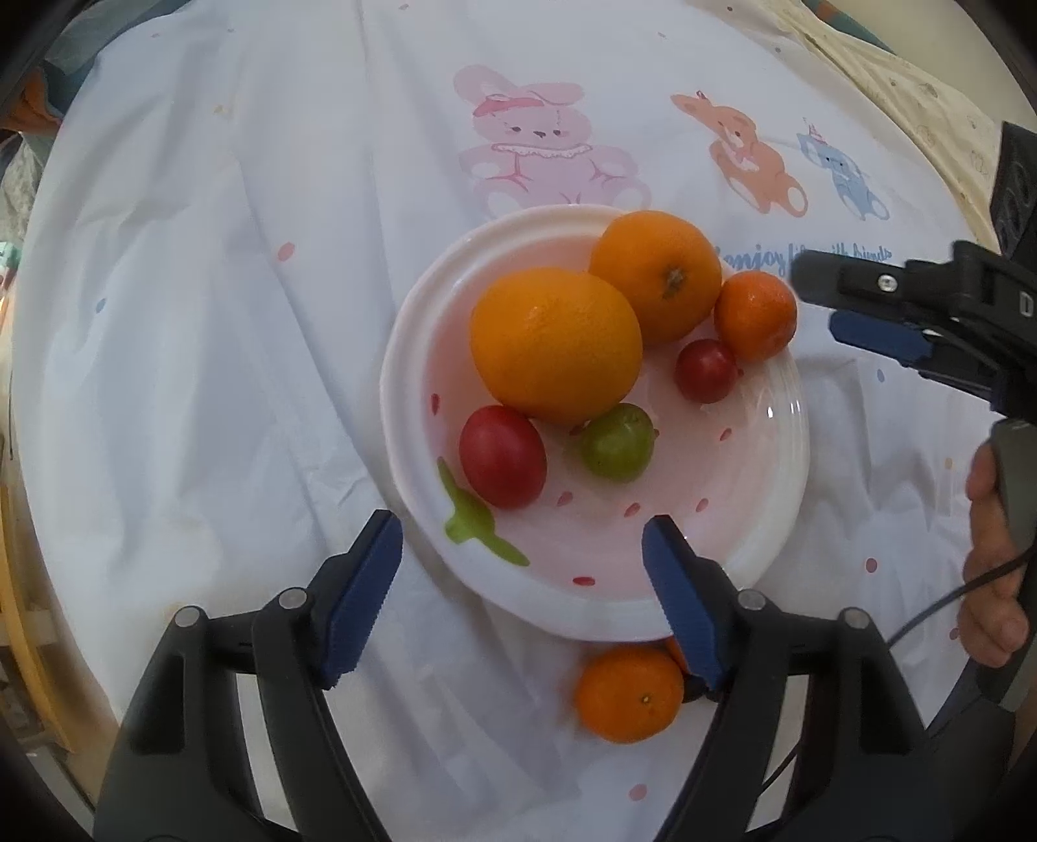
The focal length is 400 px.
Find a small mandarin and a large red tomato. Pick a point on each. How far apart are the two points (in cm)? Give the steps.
Small mandarin: at (756, 316), depth ~ 15.0 cm
Large red tomato: at (503, 455), depth ~ 13.9 cm
Gap across the image ~ 12.4 cm
Depth gap = 15.0 - 13.9 = 1.1 cm
Straight-line distance = sqrt(gap across the image**2 + depth gap**2) = sqrt(12.4**2 + 1.1**2) = 12.4 cm
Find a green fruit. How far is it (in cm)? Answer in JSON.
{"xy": [616, 442], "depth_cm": 14.9}
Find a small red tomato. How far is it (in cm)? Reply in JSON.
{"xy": [705, 371], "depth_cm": 16.5}
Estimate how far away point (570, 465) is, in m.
0.169
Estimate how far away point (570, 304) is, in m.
0.127
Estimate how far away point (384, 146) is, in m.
0.180
